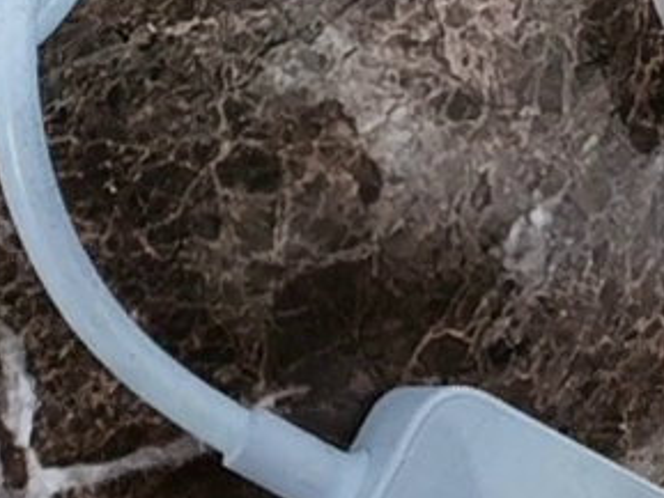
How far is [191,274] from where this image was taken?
0.412 ft

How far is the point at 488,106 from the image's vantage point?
0.468ft

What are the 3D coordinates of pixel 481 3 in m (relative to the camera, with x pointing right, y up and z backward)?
(0.028, 0.047, -0.143)

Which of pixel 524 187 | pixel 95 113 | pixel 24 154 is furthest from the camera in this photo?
pixel 524 187

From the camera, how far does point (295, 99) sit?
0.432ft

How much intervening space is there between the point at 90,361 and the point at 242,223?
0.033 meters

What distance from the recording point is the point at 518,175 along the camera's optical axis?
144mm

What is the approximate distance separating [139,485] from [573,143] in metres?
0.101

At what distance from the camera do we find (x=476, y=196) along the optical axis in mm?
141

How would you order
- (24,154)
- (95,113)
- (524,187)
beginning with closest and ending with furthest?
(24,154) < (95,113) < (524,187)

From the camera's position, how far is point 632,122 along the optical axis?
0.500 ft

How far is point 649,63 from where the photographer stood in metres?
0.155

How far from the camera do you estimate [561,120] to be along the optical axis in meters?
0.147

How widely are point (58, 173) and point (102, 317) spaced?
3.0 centimetres

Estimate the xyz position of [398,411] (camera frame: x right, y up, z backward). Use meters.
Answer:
(0.009, -0.023, -0.109)

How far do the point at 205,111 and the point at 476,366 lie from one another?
6.5 centimetres

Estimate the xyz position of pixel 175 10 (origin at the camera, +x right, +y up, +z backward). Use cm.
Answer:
(-2.7, 3.9, -12.6)

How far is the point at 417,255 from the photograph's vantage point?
0.450 ft

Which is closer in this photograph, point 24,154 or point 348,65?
point 24,154

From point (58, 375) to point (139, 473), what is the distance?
2.0 centimetres

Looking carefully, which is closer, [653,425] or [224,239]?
[224,239]

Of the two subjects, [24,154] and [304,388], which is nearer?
[24,154]

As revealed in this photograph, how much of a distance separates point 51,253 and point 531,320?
0.282 feet
